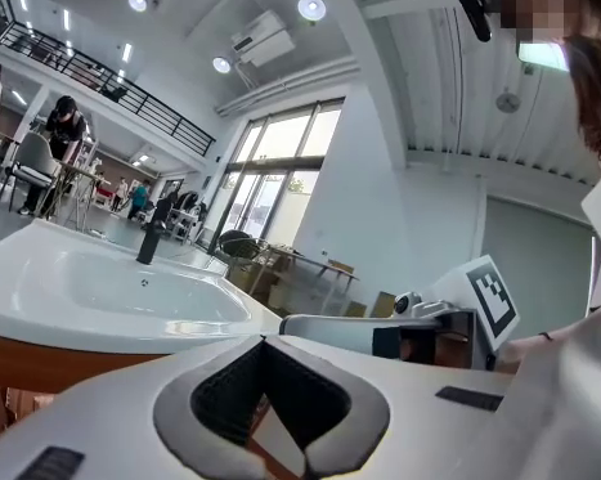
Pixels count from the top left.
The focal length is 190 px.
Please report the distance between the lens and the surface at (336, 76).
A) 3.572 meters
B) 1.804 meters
A

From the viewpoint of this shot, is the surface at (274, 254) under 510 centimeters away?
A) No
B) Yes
B

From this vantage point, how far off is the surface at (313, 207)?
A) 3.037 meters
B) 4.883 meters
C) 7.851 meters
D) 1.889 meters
A

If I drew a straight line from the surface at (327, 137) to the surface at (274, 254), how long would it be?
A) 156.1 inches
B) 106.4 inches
B

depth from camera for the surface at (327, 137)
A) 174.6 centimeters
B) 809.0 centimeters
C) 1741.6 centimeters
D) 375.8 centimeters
D

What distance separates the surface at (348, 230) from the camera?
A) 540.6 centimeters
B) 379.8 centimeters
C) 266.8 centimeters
C

